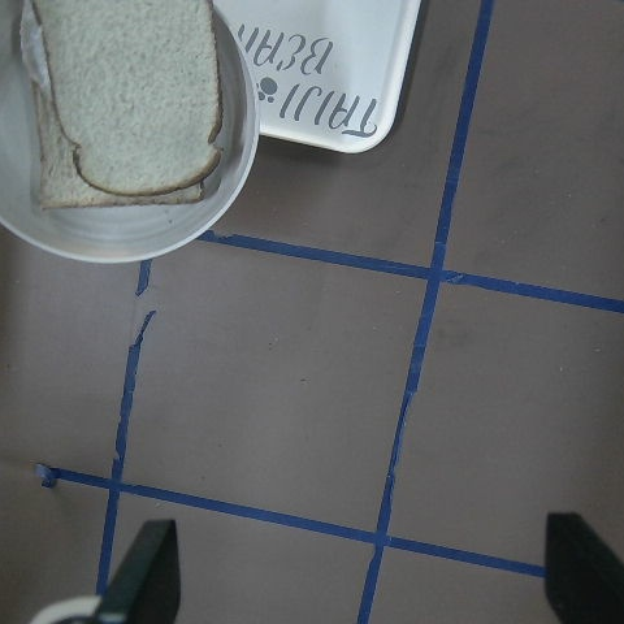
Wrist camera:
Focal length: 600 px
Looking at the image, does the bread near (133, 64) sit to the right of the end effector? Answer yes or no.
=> No
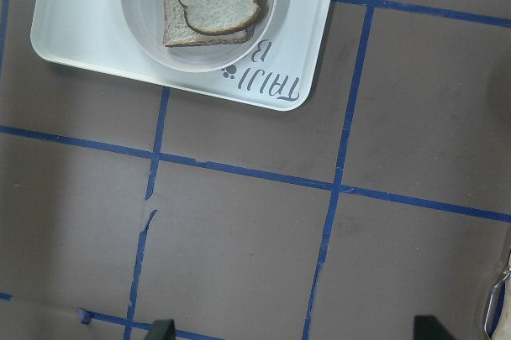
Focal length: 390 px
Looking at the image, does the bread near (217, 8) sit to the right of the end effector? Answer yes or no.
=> No
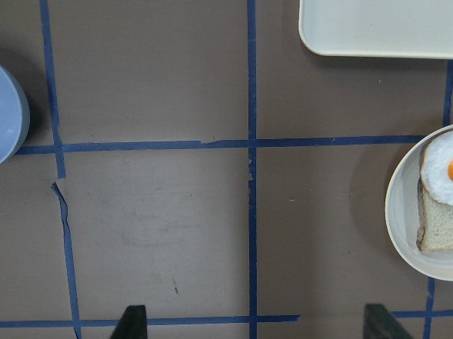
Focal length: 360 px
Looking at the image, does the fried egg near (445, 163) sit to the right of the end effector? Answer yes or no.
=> Yes
